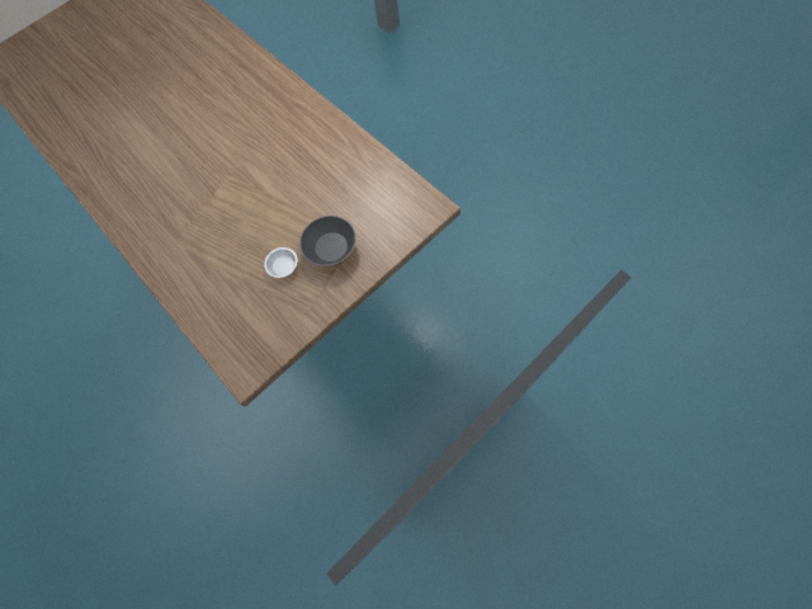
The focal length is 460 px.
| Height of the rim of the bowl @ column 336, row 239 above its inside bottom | 3.0 cm |
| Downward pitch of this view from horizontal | 69 degrees |
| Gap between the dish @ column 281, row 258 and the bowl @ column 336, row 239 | 2.2 cm |
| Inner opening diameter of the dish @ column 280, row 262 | 6.2 cm |
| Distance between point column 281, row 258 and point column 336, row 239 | 12.6 cm |
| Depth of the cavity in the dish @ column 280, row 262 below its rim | 1.5 cm |
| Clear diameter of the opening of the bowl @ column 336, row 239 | 11.3 cm |
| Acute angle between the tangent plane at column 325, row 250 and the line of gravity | 90 degrees |
